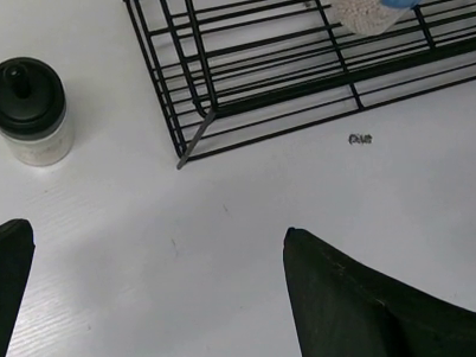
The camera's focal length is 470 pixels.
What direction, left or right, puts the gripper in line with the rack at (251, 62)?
My answer: right.
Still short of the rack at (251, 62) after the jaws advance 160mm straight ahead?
yes
